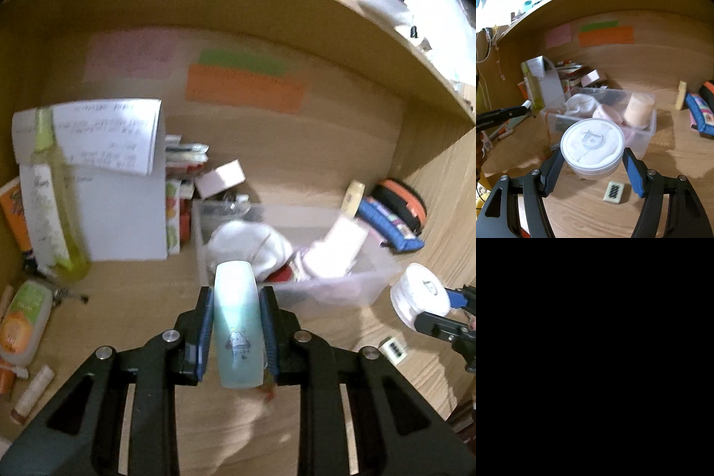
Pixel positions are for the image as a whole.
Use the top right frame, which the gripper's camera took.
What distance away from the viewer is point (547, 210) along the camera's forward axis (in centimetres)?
13.1

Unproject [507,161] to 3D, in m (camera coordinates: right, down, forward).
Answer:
(-0.239, 0.116, 0.222)

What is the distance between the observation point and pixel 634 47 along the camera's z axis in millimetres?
308

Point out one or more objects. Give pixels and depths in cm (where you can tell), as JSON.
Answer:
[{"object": "mahjong tile", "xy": [613, 191], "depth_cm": 14.4}, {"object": "round white tub", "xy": [592, 144], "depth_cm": 10.3}, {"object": "blue pouch", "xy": [704, 117]}, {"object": "pink round container", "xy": [603, 113], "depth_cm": 21.7}, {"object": "cream-coloured jar", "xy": [638, 111], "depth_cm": 21.7}]

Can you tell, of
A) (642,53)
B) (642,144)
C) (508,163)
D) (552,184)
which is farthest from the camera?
(642,53)

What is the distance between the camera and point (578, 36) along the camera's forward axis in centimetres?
34.8

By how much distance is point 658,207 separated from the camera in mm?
39

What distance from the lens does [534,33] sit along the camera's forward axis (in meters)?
0.378

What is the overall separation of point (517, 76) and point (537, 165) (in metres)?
0.406

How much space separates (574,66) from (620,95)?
7.42 inches

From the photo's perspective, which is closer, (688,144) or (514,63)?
(688,144)

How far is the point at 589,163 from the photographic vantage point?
93mm

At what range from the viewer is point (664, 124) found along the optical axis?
271 millimetres

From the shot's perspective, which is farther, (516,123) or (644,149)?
(516,123)

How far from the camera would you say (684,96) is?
276 millimetres

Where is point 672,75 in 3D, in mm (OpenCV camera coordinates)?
(269, -152, 304)

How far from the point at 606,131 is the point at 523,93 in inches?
18.82

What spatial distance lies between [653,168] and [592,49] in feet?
1.369
